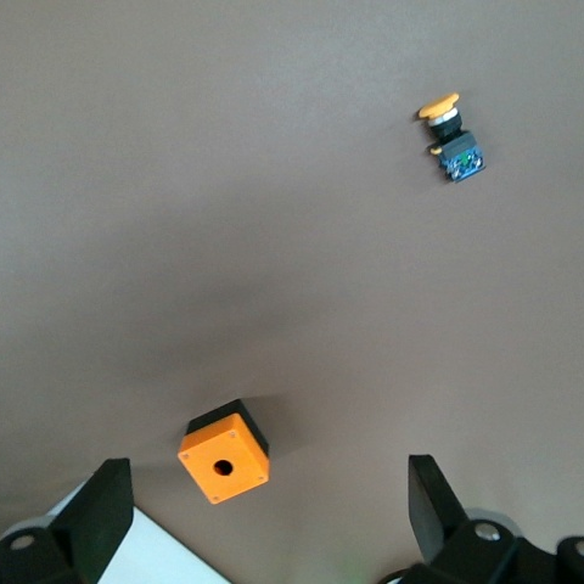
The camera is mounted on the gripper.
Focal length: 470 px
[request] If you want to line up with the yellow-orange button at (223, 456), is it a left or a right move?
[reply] Left.
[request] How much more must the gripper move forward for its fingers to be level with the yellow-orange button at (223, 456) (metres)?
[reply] 0.329 metres.
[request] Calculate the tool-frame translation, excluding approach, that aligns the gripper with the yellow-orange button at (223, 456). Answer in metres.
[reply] 0.070 metres to the left, 0.155 metres down.
